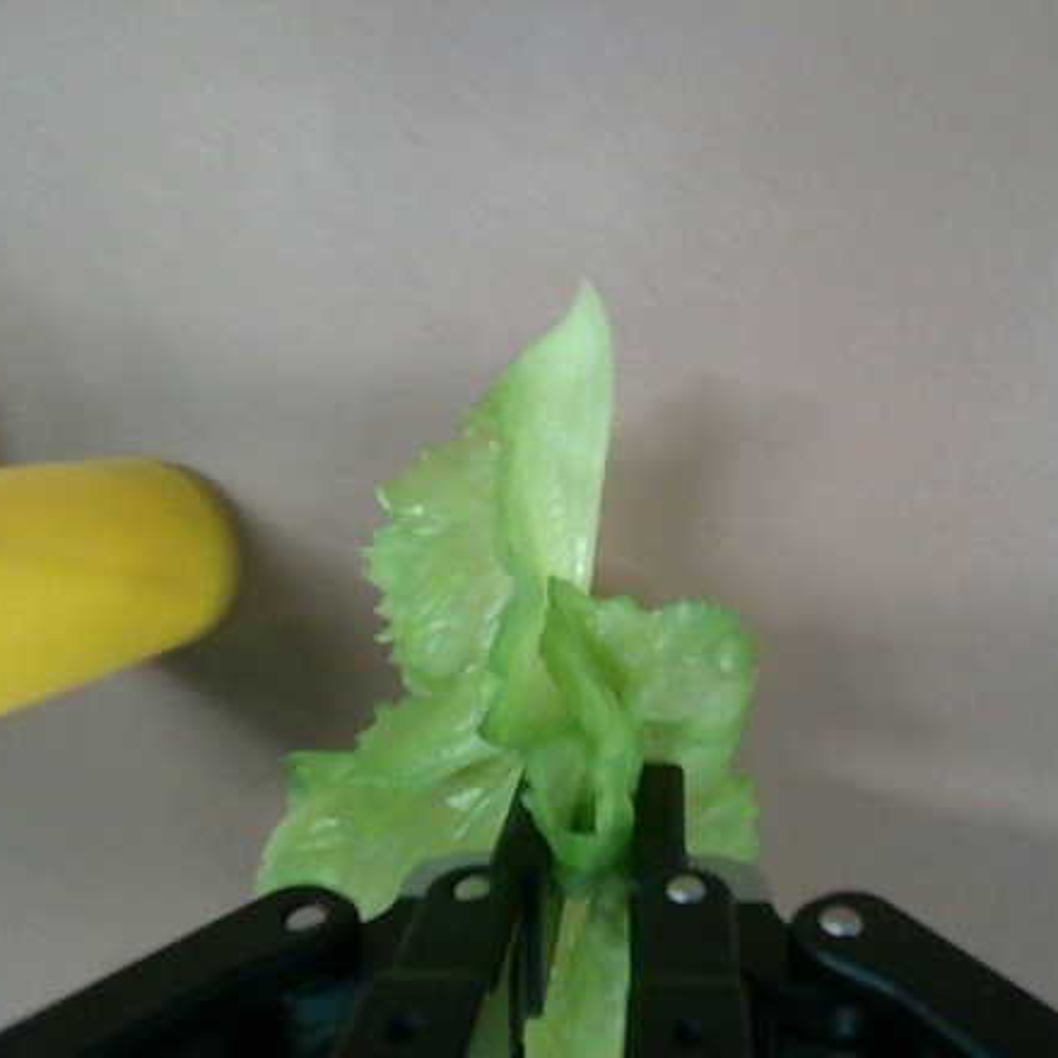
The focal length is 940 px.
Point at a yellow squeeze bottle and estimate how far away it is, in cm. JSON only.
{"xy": [44, 577], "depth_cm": 16.9}
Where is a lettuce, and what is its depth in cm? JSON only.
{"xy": [543, 683], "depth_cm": 14.4}
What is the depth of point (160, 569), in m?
0.200
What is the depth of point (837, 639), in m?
0.198
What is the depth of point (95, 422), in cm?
21.7
